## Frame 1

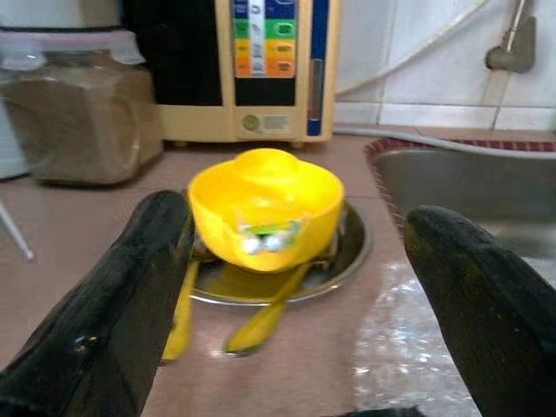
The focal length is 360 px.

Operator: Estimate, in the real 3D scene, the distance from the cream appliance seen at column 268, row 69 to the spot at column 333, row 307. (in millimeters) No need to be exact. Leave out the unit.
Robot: 281
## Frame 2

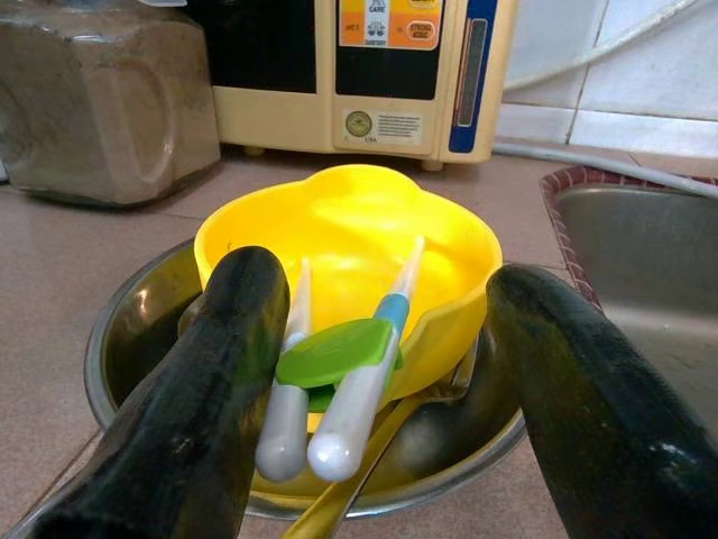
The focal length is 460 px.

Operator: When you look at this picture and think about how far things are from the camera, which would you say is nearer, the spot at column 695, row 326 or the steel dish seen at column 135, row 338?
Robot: steel dish seen at column 135, row 338
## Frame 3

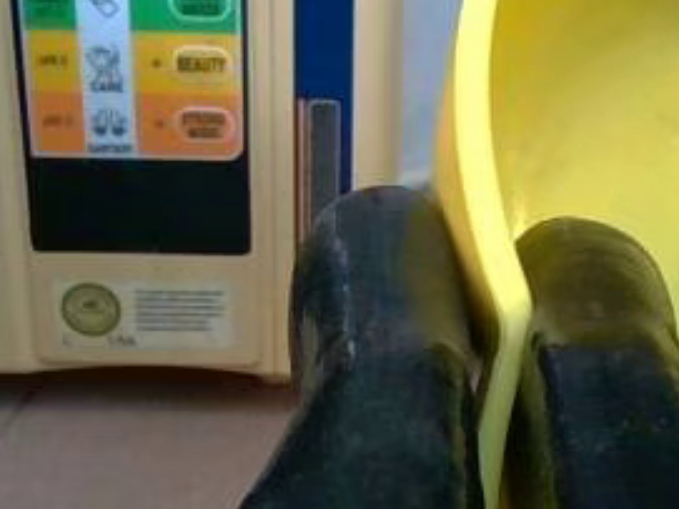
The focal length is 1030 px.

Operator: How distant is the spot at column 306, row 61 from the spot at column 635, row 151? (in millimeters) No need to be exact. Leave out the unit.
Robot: 186
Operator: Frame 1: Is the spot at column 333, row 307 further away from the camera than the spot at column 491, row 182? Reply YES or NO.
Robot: NO.
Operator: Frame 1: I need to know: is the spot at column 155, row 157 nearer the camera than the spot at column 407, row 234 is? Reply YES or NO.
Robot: NO.
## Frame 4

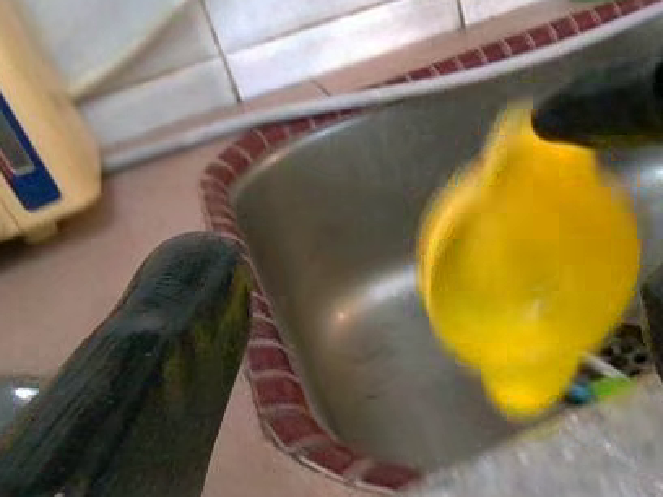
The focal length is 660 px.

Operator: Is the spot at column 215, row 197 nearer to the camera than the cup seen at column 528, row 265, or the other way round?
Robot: cup seen at column 528, row 265
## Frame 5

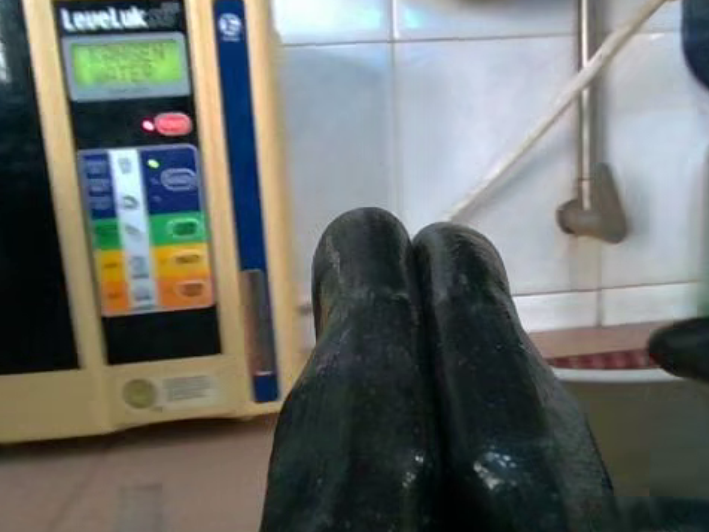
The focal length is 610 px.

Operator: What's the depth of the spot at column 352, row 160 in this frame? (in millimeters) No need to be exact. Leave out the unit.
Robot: 532
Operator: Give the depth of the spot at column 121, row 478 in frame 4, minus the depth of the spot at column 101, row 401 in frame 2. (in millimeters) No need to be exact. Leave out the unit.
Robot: -68
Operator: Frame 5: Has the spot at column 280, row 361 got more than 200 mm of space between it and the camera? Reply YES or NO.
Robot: YES.
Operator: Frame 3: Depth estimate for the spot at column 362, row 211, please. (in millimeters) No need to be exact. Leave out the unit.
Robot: 94
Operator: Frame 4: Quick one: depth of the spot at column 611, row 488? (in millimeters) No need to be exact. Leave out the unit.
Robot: 110
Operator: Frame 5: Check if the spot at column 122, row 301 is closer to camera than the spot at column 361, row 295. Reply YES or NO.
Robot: NO.
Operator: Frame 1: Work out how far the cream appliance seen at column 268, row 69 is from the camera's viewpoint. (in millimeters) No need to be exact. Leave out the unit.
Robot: 392
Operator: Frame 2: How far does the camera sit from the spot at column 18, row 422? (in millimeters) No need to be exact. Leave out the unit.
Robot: 158
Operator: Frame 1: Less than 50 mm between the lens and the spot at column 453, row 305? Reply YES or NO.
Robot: NO.
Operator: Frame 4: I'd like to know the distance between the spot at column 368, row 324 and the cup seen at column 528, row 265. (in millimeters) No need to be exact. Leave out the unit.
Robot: 181
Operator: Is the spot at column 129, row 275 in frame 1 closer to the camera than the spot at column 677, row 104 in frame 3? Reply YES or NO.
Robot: YES.
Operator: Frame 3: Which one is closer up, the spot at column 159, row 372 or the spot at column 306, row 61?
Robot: spot at column 306, row 61
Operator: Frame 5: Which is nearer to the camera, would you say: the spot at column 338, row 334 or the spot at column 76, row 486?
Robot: spot at column 338, row 334
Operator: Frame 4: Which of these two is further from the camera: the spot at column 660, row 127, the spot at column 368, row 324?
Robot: spot at column 368, row 324
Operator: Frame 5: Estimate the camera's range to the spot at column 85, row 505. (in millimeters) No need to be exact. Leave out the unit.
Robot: 346
